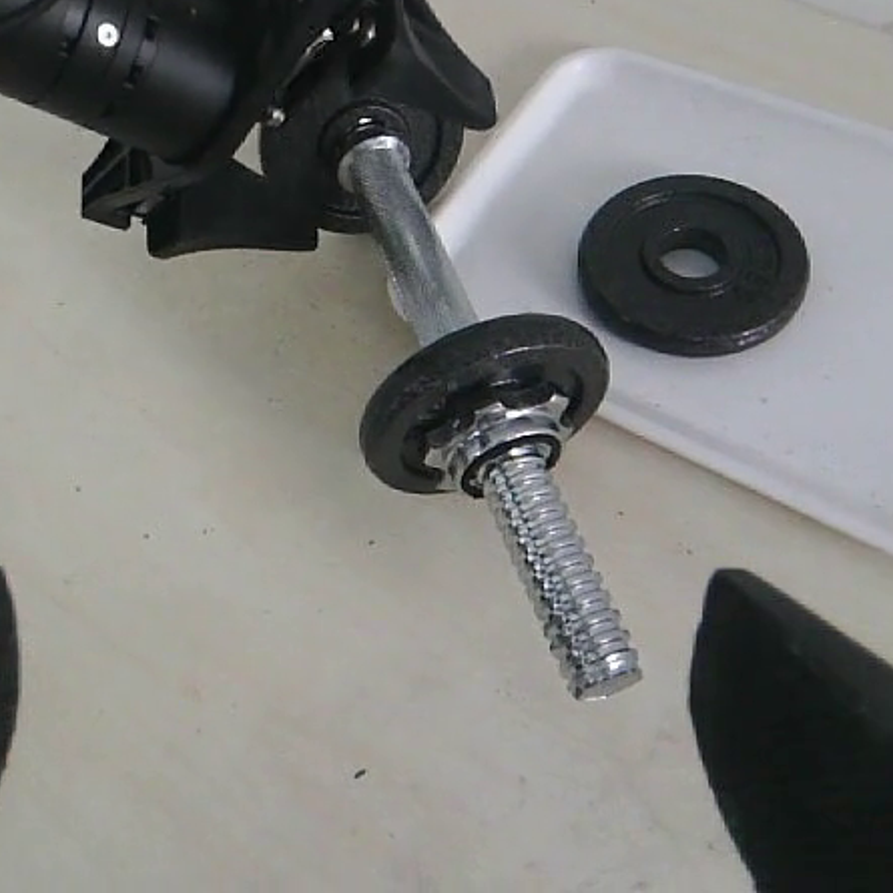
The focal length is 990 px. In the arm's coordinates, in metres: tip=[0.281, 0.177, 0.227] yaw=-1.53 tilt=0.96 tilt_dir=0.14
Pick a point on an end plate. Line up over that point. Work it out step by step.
End plate: at (356, 139)
Where the gripper would land: below the picture
Error right in the picture ≈ -0.027 m
Error up in the picture ≈ 0.274 m
Picture right, in the arm's axes = (cos(yaw), sin(yaw)) = (cos(-1.53), sin(-1.53)) = (0.041, -0.999)
Picture up, in the arm's axes = (-sin(yaw), cos(yaw)) = (0.999, 0.041)
Move = error right × picture right + error up × picture up = -0.027 × (0.041, -0.999) + 0.274 × (0.999, 0.041) = (0.273, 0.038) m
New position = tip + move = (0.281, 0.177) + (0.273, 0.038) = (0.554, 0.215) m
Length of the move = √(0.273² + 0.038²) = 0.276 m
Lined up to begin with (within 0.02 m)? 0.276 ≥ 0.02, so no
